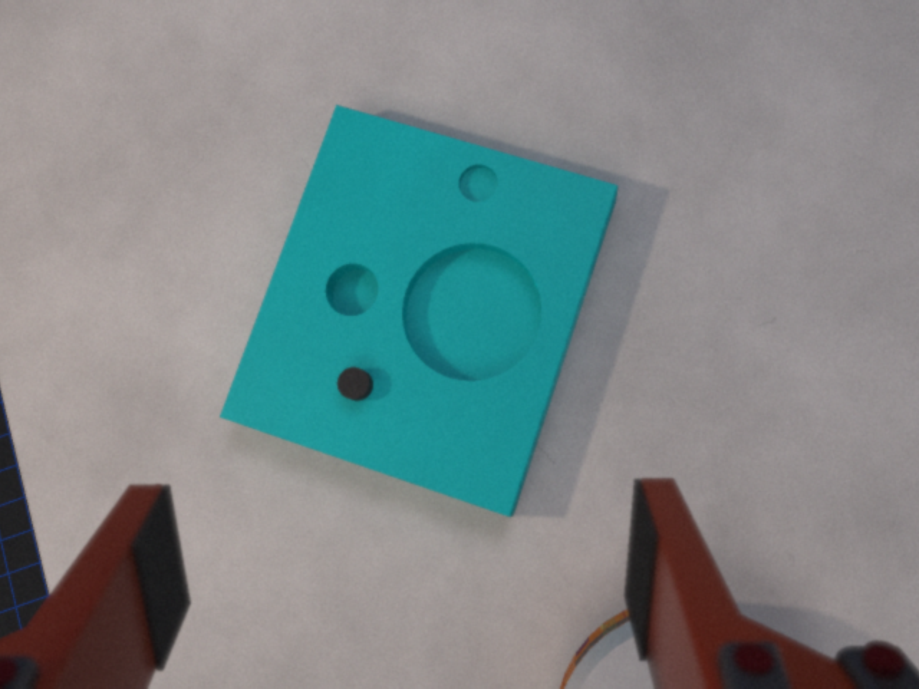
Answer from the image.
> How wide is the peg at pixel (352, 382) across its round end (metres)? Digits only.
0.011
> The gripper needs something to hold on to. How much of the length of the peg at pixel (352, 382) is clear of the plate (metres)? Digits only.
0.007
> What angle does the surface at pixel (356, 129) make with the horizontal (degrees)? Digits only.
0
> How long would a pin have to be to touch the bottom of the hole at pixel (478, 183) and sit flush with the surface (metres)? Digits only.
0.003
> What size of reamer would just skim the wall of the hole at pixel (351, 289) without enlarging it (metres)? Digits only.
0.019
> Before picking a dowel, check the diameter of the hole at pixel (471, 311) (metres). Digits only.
0.050
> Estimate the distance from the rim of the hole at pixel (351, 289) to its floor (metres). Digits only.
0.010
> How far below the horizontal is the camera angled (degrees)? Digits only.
78
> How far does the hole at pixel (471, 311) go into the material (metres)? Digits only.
0.008
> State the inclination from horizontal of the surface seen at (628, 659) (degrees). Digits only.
0
